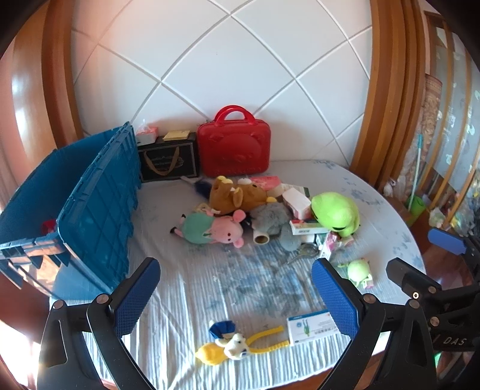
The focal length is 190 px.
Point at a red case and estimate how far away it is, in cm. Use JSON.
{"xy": [233, 150], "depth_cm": 69.9}
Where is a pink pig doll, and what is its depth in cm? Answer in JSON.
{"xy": [209, 229], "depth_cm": 49.6}
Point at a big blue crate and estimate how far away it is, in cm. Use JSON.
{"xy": [89, 204], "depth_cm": 25.6}
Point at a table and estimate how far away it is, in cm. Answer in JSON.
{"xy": [390, 210], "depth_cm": 64.6}
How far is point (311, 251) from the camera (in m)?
0.503
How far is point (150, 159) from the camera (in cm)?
70.8
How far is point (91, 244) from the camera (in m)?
0.245
